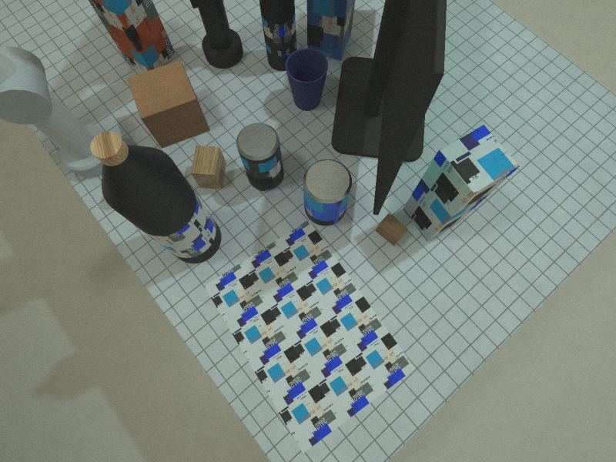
the box at <458, 182> depth value ... 490 millimeters.
the block at <209, 167> depth value ... 650 millimeters.
the cup at <306, 71> depth value ... 725 millimeters.
the point at <96, 450> depth value ... 1117 millimeters.
the point at <237, 90> depth value ... 767 millimeters.
